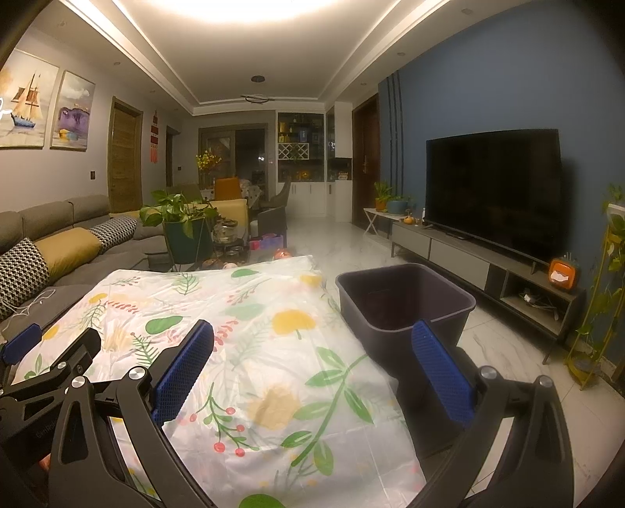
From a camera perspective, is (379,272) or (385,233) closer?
(379,272)

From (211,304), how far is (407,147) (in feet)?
9.503

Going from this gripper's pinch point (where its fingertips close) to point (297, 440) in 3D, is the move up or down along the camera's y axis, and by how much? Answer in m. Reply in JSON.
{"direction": "down", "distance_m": 0.130}

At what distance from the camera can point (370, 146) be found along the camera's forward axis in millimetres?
3533

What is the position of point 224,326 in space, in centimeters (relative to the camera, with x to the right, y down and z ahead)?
(-12.5, 9.8, 32.3)

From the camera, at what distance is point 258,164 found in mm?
4713

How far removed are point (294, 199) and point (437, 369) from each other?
16.334 ft

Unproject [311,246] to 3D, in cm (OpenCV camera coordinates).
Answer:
(0.3, -14.4, 296.8)

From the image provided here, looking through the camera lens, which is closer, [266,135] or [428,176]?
[428,176]

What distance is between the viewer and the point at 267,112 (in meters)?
4.359

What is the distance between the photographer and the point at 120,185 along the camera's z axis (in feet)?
7.530

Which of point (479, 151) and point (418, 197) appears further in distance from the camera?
point (418, 197)

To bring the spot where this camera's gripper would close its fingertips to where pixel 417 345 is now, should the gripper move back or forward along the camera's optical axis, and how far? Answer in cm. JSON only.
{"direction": "back", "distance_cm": 2.9}

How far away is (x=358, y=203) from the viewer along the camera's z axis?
421.0cm

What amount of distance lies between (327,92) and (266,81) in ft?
3.971

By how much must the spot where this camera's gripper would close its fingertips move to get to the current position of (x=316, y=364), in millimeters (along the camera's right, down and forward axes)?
(5, 84, 128)

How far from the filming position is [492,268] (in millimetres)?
1184

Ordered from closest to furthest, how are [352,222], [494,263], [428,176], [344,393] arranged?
[344,393], [494,263], [428,176], [352,222]

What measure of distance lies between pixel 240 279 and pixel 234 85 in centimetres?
419.3

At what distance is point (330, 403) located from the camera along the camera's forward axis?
21.3 cm

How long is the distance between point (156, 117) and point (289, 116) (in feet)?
8.844

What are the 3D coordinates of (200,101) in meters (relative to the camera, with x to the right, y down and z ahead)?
(-2.177, -3.093, 3.672)

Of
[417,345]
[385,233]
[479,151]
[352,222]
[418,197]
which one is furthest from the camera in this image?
[352,222]

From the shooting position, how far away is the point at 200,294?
43.8cm

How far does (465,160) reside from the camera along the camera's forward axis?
5.113 ft

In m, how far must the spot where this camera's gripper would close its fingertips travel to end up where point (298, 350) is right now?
0.165

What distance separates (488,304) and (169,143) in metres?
5.625
